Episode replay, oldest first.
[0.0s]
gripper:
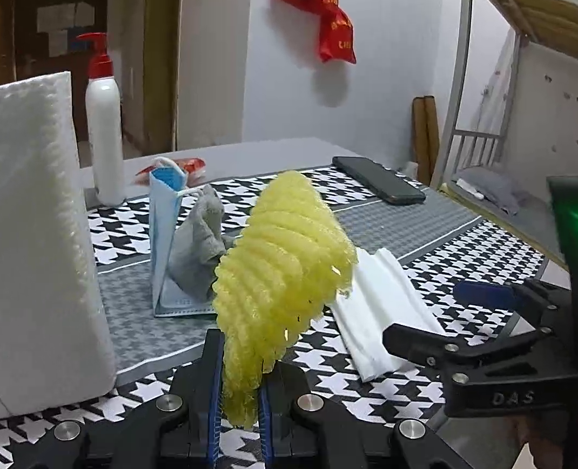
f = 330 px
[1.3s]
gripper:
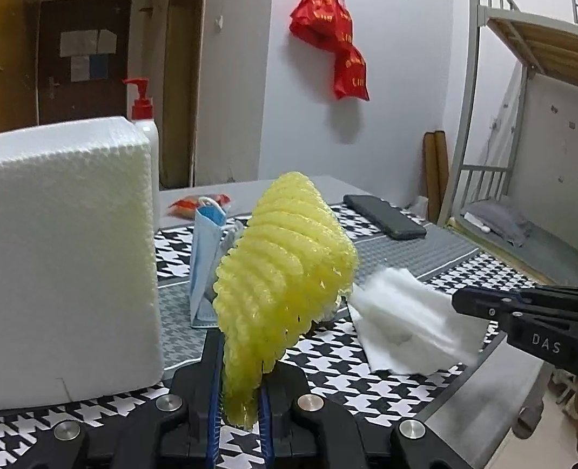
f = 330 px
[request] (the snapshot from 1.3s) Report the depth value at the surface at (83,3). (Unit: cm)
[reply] 246.0
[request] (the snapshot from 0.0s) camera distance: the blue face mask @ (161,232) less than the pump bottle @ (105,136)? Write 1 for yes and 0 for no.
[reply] 1
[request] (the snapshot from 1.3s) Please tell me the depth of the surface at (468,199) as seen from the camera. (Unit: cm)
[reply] 166.2
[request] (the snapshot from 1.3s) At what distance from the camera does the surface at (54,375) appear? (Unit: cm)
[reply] 15.1
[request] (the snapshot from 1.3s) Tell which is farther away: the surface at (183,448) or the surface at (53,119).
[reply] surface at (53,119)
